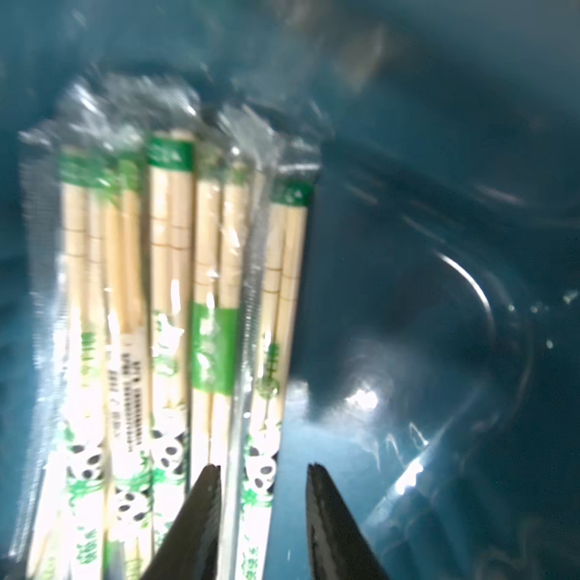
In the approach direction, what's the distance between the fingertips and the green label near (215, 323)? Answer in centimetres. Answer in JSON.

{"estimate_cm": 1.4}

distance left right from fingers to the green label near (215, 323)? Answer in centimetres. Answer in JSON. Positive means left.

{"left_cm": 1.3}

